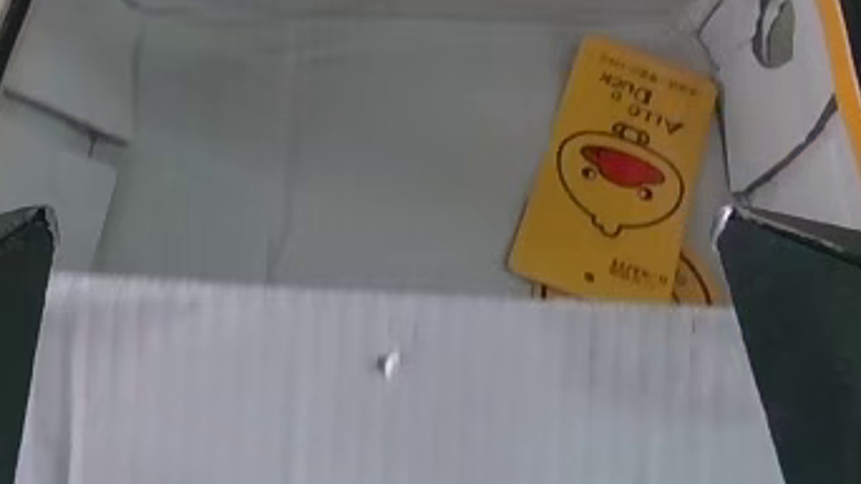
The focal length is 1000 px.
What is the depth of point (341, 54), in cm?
26.3
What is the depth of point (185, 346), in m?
0.149
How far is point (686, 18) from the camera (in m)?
0.268
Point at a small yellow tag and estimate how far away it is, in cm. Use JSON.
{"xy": [605, 215], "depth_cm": 23.6}
